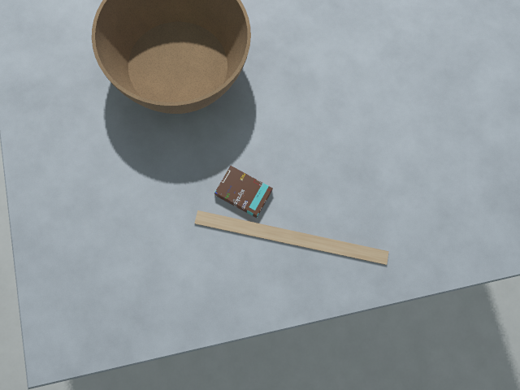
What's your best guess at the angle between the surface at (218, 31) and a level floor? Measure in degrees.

65 degrees

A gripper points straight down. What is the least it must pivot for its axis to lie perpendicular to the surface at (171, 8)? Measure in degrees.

67 degrees

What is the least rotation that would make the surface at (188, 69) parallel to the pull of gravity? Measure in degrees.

90 degrees

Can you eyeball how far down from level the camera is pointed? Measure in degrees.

75 degrees

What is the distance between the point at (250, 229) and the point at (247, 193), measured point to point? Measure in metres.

0.04 m

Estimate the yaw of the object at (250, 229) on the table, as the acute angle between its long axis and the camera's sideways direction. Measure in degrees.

12 degrees

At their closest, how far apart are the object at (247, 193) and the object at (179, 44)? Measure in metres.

0.08 m

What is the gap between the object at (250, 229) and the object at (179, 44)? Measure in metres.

0.12 m

